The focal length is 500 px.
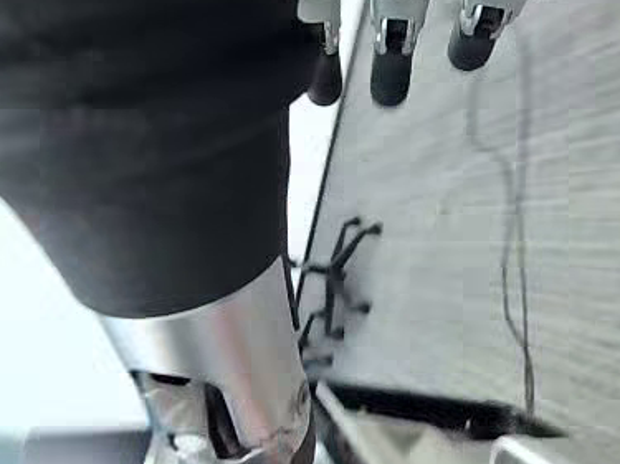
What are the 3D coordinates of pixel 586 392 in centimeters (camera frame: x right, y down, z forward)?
(41.1, 23.8, 73.2)

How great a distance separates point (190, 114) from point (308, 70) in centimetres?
1.6

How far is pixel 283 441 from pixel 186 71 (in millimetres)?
75

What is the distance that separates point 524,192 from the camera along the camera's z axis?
3.226ft

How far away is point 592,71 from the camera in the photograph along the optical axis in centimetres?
89.5

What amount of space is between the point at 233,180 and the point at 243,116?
1.0 cm

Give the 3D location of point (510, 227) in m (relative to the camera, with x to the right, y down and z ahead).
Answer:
(0.408, -0.012, 0.996)

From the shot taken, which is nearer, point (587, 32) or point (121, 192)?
point (121, 192)

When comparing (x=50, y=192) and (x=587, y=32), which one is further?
(x=587, y=32)

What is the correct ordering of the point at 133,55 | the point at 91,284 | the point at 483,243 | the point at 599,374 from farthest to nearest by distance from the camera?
the point at 483,243 > the point at 599,374 > the point at 91,284 > the point at 133,55

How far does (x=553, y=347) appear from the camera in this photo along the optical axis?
2.636ft

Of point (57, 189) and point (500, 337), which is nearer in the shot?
point (57, 189)

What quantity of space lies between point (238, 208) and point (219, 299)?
1.7cm

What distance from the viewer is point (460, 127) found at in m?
1.30

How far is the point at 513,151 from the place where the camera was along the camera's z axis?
41.80 inches

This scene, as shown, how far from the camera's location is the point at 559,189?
886 millimetres

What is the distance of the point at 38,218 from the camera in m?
0.07

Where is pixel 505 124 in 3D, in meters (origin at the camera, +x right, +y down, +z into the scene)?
(0.452, -0.250, 1.118)

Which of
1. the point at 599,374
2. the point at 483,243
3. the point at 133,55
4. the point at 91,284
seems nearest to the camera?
the point at 133,55

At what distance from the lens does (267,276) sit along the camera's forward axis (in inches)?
3.34

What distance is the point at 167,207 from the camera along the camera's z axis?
6.6cm
